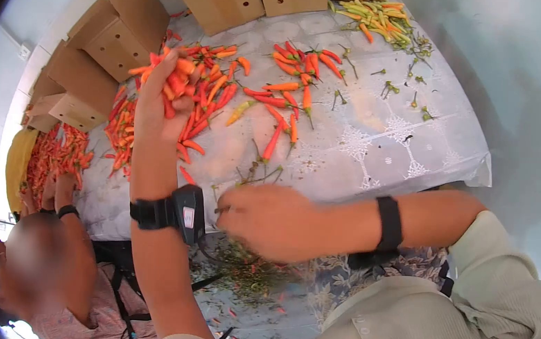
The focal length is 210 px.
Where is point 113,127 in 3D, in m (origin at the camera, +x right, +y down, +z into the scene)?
(-0.410, -0.109, 0.433)

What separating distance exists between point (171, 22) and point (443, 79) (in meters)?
0.80

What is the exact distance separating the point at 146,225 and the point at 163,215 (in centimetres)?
2.6

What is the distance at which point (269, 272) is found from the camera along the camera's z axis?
0.96 metres

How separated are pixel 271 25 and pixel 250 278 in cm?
104.4

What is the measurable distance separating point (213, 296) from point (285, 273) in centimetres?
43.7

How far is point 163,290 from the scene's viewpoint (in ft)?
0.66

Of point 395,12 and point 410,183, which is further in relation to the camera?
point 395,12

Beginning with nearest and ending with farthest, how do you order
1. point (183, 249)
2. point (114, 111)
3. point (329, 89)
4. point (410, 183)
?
1. point (183, 249)
2. point (410, 183)
3. point (329, 89)
4. point (114, 111)

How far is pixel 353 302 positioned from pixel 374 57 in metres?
0.48

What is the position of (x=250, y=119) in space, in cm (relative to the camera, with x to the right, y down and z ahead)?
(-3.5, -8.4, 35.5)

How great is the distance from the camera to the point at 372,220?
0.641 feet

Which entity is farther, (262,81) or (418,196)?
(262,81)

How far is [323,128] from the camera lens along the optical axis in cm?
32.1

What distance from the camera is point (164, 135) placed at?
0.23 m

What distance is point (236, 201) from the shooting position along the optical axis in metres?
0.22

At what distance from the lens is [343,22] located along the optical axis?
37.5cm

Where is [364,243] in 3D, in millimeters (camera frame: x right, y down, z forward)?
(95, 76, 193)

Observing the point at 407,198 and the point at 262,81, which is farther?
the point at 262,81

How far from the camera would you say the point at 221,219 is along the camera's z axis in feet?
0.77

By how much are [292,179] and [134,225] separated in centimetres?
23.0

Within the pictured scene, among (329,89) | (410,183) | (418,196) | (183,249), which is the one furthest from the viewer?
(329,89)

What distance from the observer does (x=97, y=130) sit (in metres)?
0.44
